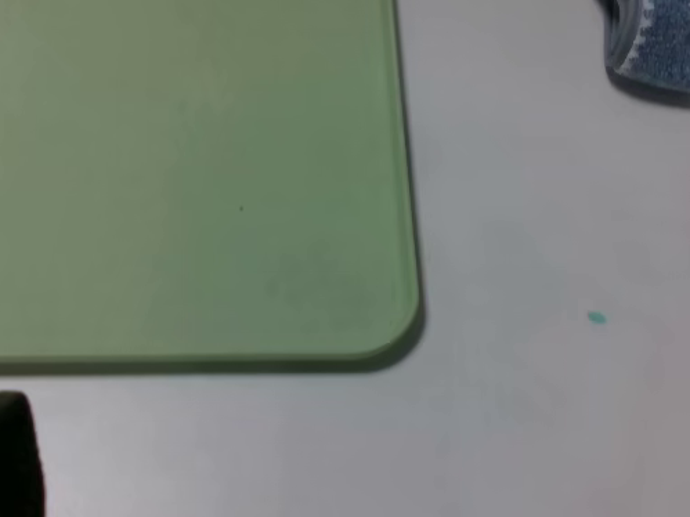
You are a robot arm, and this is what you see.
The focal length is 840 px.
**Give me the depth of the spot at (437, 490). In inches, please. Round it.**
It's about 14 inches away.

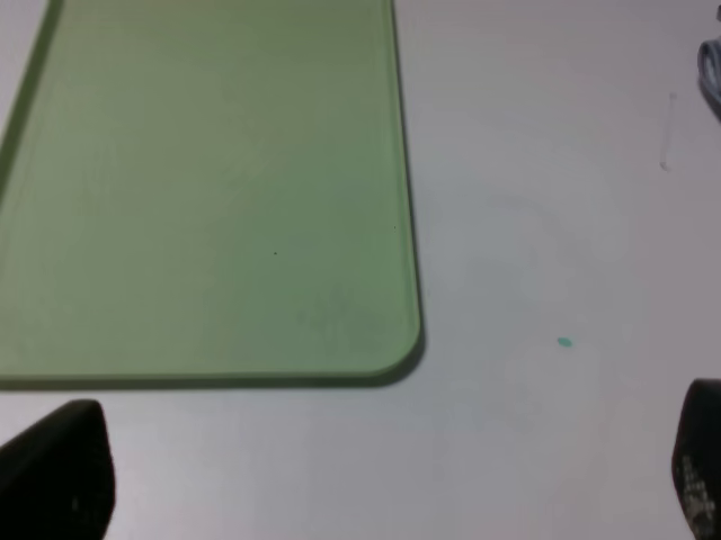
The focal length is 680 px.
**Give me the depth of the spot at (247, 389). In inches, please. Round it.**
It's about 15 inches away.

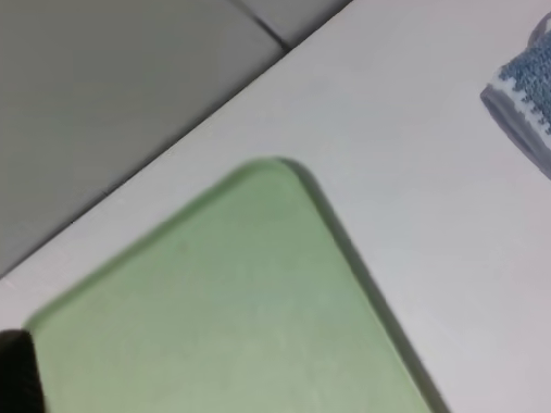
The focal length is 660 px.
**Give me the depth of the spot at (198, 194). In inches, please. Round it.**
It's about 19 inches away.

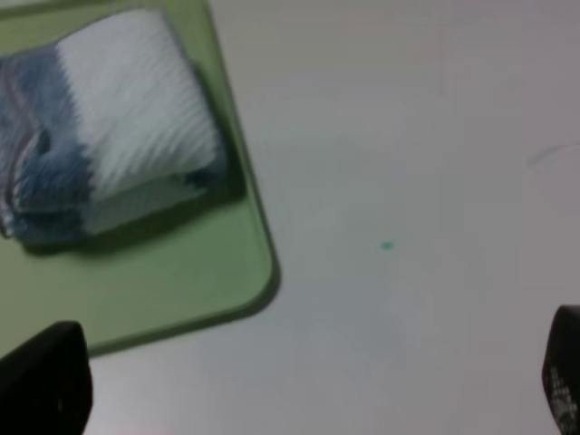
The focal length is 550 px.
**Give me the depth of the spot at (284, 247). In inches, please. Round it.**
It's about 16 inches away.

